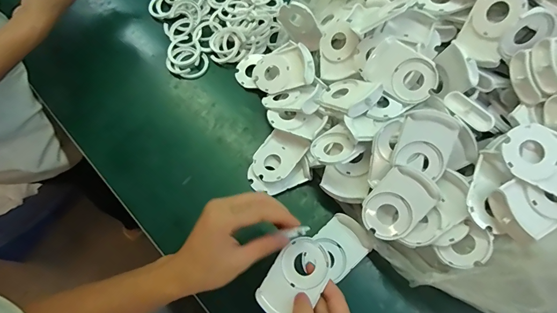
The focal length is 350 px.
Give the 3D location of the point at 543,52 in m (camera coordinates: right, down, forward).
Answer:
(0.277, -0.109, 0.366)

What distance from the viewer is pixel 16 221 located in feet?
3.68

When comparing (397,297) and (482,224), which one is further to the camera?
(397,297)

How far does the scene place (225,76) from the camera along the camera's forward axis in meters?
0.54

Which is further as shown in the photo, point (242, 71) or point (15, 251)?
point (15, 251)

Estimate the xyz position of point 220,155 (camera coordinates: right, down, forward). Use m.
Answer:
(-0.080, -0.002, 0.484)

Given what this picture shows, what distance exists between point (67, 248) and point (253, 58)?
108.1 centimetres

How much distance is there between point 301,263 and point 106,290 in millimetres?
201

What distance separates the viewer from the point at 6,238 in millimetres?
1115

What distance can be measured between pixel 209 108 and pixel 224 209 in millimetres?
227

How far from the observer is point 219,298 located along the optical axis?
1.432 ft

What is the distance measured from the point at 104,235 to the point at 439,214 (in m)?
1.23

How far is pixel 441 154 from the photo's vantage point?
377 millimetres

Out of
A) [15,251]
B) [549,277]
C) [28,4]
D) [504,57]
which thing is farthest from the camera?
[15,251]

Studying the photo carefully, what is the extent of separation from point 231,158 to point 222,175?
26 mm

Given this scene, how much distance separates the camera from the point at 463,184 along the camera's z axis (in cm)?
37.3

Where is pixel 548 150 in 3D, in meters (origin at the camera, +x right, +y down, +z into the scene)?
(0.257, -0.005, 0.334)

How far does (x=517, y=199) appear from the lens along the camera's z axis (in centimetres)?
33.4

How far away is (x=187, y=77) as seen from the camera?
54.0 centimetres

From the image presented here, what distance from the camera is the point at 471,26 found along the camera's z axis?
16.48 inches

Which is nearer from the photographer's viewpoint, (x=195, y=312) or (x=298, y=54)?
(x=298, y=54)

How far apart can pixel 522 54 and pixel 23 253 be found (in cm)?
141.3

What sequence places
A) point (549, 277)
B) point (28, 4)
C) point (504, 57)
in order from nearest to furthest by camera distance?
point (549, 277) → point (504, 57) → point (28, 4)
